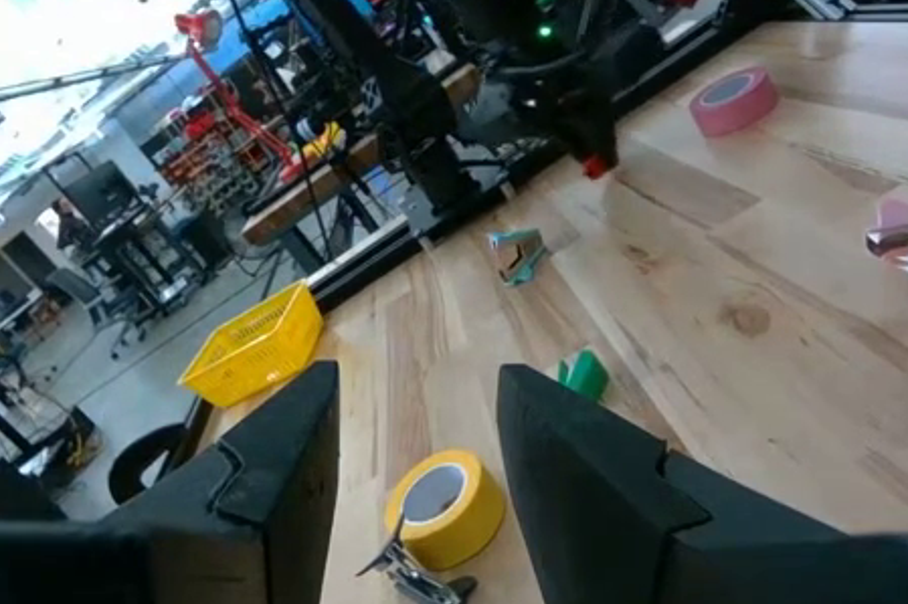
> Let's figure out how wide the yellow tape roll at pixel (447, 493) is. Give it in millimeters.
56 mm
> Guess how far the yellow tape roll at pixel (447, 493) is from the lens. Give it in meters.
0.350 m
